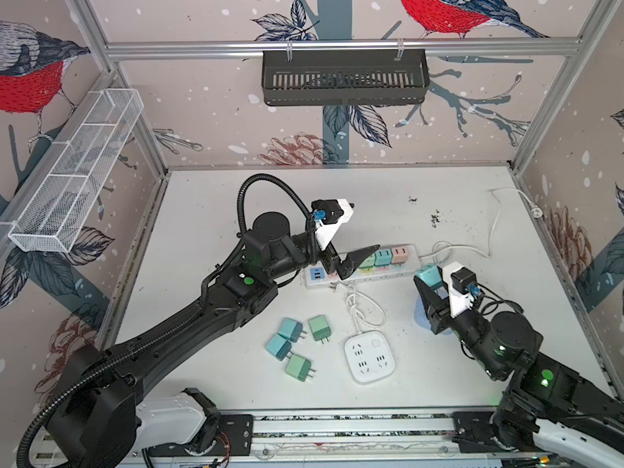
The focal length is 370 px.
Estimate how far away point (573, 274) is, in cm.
100.7
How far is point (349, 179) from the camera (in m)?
1.253
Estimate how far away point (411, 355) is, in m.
0.849
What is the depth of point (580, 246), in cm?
96.8
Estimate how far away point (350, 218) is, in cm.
60.5
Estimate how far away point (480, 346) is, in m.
0.603
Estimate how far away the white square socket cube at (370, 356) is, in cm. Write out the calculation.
Edges: (346, 362), (393, 349)
True span ~ 10.7 cm
Span in pixels = sqrt((393 - 346)**2 + (362 - 349)**2) = 49 px
Depth = focal length * true span / span in pixels = 370 * 10.7 / 49 = 80.8 cm
